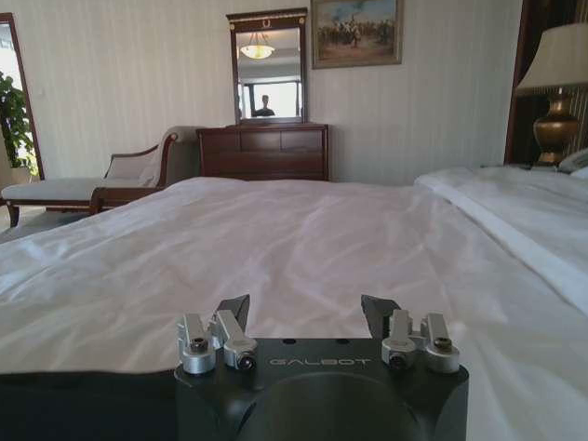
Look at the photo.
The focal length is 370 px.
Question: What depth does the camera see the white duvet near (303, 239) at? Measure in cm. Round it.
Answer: ~76 centimeters

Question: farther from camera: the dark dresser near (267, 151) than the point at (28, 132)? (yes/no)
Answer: no

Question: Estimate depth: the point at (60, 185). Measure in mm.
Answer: ~3331 millimeters

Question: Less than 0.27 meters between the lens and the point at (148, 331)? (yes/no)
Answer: no

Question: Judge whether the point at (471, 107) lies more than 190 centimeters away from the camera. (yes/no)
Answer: yes

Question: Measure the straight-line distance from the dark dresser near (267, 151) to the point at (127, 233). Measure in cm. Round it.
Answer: ~238 centimeters

